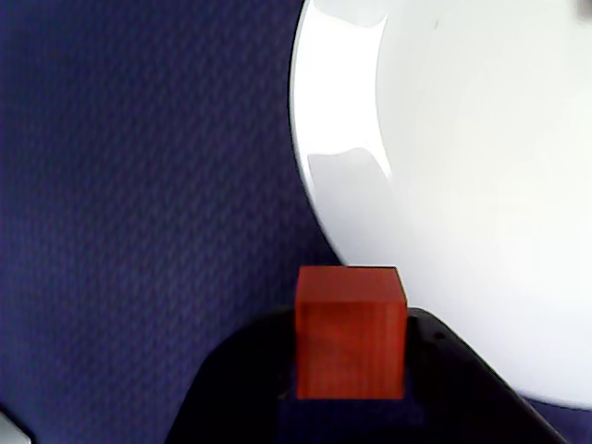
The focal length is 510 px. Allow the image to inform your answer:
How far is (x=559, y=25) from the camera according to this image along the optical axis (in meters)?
0.177

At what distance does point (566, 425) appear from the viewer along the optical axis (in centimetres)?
19.9
